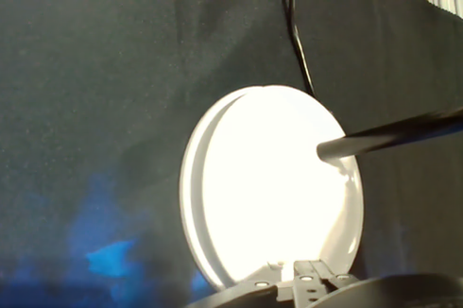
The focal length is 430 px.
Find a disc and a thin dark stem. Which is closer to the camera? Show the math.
Disc: pixel (265, 184), depth ≈ 24.9 cm
Thin dark stem: pixel (421, 128), depth ≈ 22.0 cm
Comparison: 22.0 < 24.9
Closer to the camera: thin dark stem
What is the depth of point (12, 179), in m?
0.186
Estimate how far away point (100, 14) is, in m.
0.221
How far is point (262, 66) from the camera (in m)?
0.293
